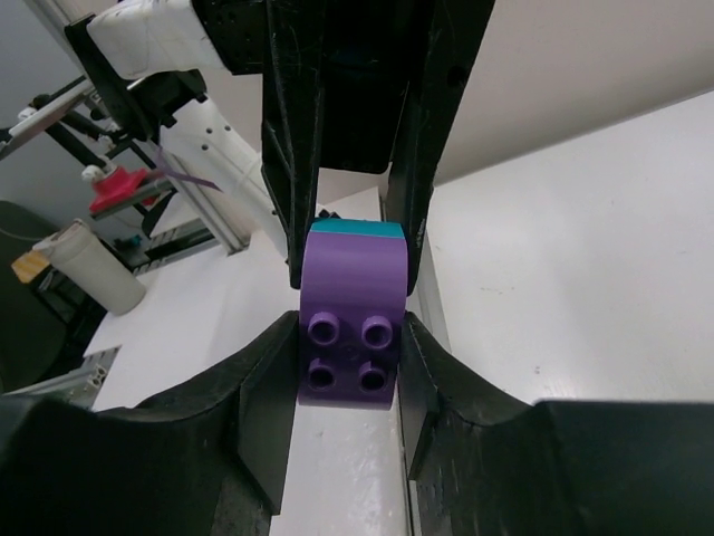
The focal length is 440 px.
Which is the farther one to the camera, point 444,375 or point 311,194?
point 311,194

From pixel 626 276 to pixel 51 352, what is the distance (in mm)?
2078

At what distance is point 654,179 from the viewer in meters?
0.567

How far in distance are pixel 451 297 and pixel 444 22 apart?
1.429ft

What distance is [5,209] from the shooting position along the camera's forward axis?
228.8 cm

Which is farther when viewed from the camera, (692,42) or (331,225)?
(692,42)

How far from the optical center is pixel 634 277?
0.476m

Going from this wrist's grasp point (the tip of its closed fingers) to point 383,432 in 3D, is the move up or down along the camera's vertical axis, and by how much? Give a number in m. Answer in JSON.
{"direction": "down", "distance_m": 0.156}

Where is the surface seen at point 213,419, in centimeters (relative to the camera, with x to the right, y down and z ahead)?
(-2.3, 2.3, 6.4)

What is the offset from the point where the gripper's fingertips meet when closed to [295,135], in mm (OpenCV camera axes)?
(-19, -64, 4)

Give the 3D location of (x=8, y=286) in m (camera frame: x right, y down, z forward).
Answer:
(-1.378, 0.083, 1.663)

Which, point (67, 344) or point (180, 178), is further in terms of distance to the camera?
point (67, 344)

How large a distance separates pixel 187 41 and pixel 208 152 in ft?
0.469

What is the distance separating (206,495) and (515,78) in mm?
760

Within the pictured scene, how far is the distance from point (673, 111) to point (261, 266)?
70.2 centimetres

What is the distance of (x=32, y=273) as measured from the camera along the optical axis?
7.186 ft

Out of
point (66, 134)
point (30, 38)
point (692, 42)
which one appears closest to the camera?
point (692, 42)

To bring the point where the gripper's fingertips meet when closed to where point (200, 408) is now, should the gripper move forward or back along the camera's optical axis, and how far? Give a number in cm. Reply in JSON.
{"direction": "back", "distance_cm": 7.9}

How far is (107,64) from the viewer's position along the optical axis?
0.410 m

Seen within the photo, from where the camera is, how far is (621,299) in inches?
18.23

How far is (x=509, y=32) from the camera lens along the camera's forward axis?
0.654 m

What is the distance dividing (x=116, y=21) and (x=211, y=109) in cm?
12.0

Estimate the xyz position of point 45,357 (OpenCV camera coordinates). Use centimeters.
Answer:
(-128.3, 37.1, 172.5)

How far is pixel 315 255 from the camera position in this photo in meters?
0.134

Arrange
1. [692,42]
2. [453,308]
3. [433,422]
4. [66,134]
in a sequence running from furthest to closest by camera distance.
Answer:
[66,134] → [692,42] → [453,308] → [433,422]

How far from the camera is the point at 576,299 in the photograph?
1.593 feet

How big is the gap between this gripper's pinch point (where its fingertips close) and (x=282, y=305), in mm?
549
